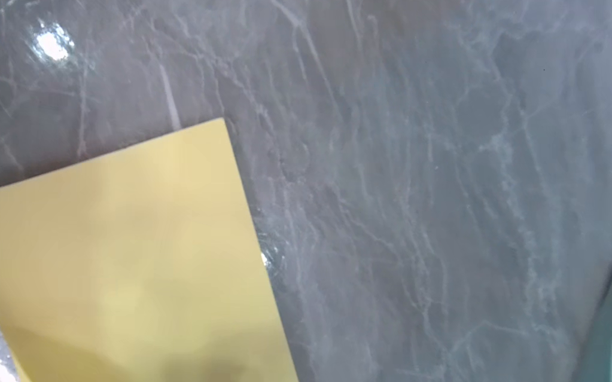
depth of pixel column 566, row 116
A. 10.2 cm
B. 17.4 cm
B. 17.4 cm
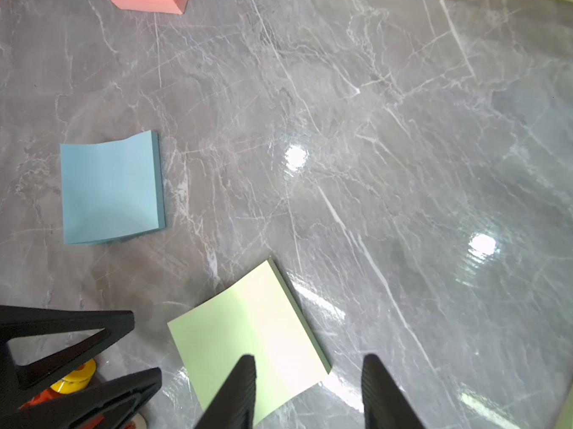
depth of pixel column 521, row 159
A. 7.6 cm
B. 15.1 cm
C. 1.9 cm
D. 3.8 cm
B. 15.1 cm
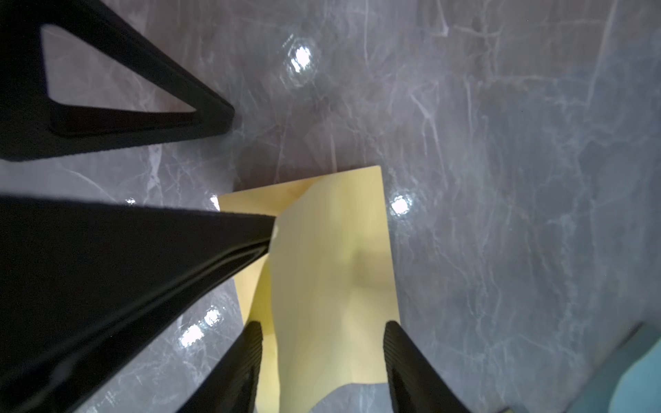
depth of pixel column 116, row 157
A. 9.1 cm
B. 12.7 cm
B. 12.7 cm
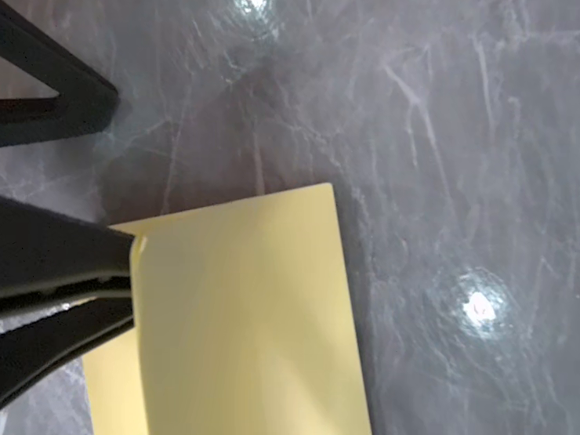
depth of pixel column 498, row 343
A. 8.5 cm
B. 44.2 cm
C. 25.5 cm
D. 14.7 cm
D. 14.7 cm
